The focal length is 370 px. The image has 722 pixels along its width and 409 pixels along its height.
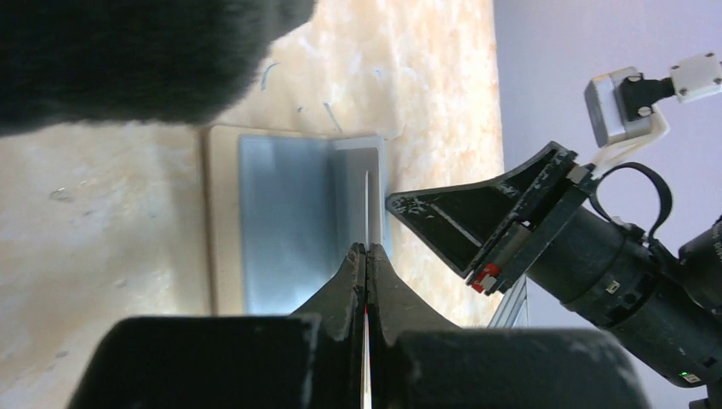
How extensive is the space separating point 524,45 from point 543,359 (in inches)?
23.52

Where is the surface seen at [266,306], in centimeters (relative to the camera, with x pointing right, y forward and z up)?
(-5.3, 19.3, -5.3)

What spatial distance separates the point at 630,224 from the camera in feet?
0.716

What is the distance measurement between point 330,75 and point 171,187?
0.406ft

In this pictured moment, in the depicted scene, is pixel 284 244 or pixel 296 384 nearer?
pixel 296 384

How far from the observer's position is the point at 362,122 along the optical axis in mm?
262

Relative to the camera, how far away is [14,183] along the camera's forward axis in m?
0.115

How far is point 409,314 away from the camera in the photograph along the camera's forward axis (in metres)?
0.081

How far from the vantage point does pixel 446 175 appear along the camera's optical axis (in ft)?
1.257

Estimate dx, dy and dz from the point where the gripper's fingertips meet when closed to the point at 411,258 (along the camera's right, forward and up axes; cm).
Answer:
(4.0, 17.9, -2.9)

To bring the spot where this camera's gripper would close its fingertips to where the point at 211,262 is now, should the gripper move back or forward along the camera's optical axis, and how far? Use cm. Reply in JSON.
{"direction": "forward", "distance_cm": 2.2}

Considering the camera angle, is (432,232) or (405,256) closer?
(432,232)

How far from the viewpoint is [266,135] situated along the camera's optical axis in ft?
0.637

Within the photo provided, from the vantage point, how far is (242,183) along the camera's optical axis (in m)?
0.183

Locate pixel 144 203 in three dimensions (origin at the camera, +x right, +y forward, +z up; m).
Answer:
(-0.089, 0.146, 0.001)

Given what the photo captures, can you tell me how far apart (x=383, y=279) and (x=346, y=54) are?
0.611ft

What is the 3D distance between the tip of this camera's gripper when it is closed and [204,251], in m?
0.077

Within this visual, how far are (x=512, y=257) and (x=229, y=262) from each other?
0.521ft

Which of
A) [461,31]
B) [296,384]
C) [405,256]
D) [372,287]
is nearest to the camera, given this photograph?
[296,384]

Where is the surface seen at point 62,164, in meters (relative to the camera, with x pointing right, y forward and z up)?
(-0.104, 0.124, 0.014)

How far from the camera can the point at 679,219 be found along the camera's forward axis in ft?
1.673

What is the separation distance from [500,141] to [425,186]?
0.244 m

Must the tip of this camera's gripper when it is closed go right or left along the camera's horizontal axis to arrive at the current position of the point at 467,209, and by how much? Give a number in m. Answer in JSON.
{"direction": "right", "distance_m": 0.067}

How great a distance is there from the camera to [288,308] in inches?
8.30

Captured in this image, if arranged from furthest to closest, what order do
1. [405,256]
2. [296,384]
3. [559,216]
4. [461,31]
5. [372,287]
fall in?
[461,31] → [405,256] → [559,216] → [372,287] → [296,384]
